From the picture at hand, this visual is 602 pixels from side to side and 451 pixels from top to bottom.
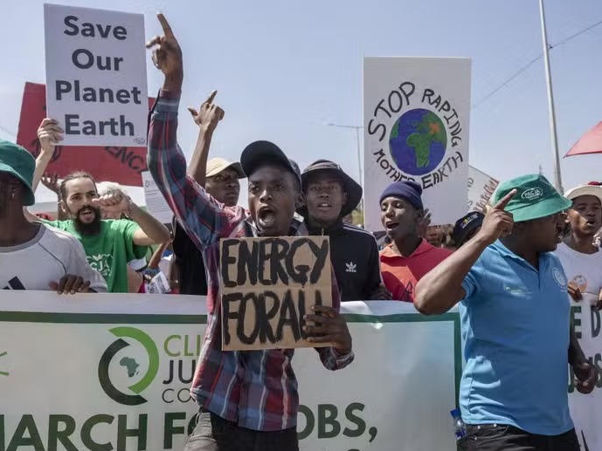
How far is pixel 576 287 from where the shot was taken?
3.82 meters

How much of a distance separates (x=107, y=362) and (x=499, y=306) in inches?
72.1

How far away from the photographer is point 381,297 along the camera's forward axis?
346cm

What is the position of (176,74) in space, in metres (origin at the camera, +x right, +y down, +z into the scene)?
(-0.44, -0.53, 2.26)

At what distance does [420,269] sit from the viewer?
12.8 ft

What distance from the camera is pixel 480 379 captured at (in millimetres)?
2761

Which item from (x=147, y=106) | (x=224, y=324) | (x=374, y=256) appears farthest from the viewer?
(x=147, y=106)

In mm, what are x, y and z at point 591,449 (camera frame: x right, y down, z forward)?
(1712, 1325, 3804)

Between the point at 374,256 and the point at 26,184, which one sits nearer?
the point at 26,184

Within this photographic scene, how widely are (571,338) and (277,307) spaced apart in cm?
165

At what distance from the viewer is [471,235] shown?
15.4 ft

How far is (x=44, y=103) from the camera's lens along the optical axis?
263 inches

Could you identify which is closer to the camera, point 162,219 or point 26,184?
point 26,184

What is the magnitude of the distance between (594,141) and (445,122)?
354 cm

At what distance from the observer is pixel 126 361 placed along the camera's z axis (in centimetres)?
313

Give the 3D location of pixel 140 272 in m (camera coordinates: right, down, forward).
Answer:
(-1.17, 0.34, 4.69)

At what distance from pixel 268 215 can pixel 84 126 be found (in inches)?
103

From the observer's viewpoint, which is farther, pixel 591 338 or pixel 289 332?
pixel 591 338

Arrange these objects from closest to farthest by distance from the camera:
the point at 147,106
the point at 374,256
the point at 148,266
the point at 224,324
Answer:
1. the point at 224,324
2. the point at 374,256
3. the point at 147,106
4. the point at 148,266

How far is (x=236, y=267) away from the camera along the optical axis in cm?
225

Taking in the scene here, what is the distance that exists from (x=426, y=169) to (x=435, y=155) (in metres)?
0.12

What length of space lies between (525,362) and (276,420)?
110 centimetres

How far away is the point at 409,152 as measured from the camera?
4.77 metres
